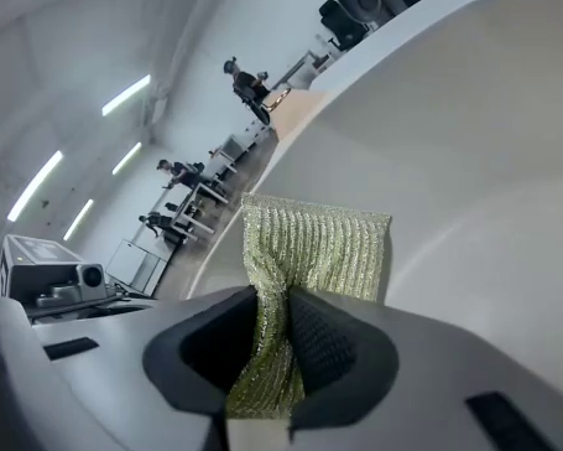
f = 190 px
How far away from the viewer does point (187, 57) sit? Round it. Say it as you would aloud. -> Two hundred eighty-nine centimetres
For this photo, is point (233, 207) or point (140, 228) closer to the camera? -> Point (233, 207)
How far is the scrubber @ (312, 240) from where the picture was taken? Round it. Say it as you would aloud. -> Eleven centimetres
